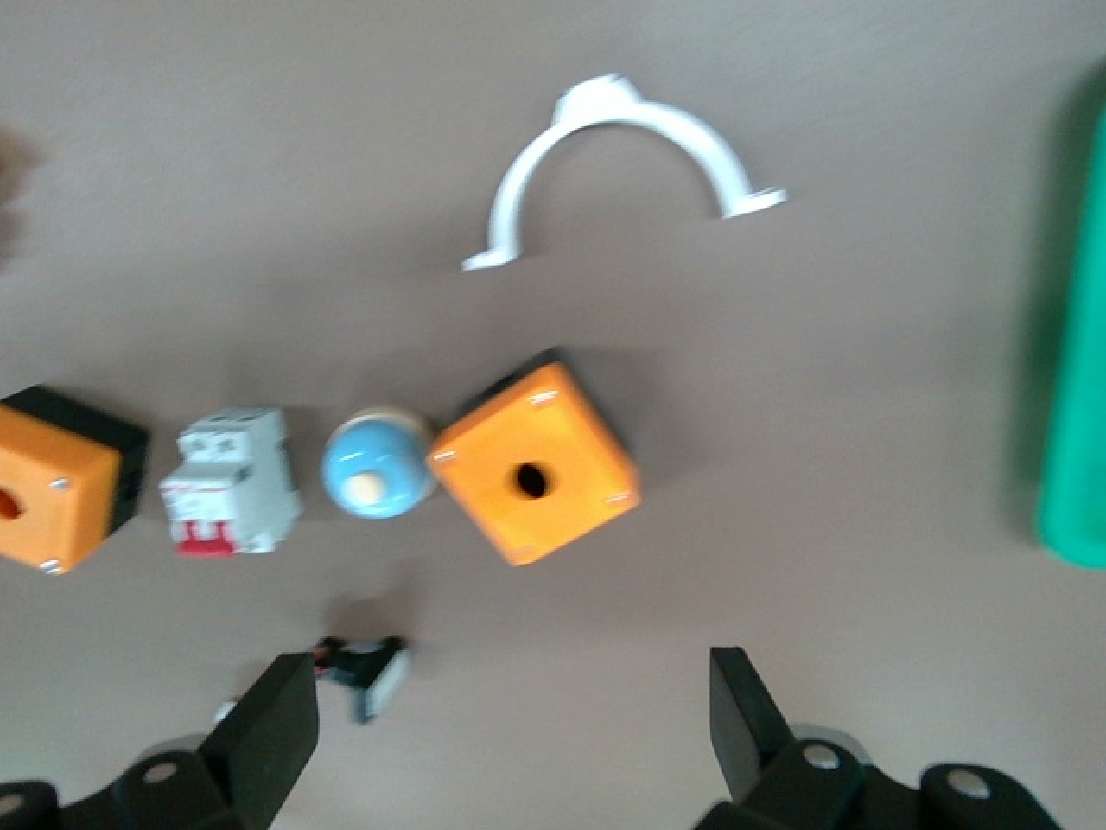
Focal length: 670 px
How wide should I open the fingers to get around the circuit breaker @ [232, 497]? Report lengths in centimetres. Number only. 7.1
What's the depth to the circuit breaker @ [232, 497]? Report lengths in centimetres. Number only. 35.1
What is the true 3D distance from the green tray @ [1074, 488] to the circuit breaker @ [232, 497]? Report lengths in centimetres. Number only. 45.2
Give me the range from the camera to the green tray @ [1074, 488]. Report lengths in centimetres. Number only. 35.9
